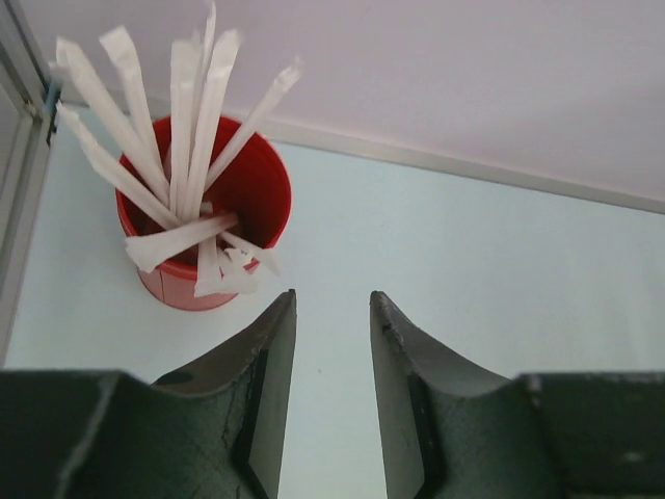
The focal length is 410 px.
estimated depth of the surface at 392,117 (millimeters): 452
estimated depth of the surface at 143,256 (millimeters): 200
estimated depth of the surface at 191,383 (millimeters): 69
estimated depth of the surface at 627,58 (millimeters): 372
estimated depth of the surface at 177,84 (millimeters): 213
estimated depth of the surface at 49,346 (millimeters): 318
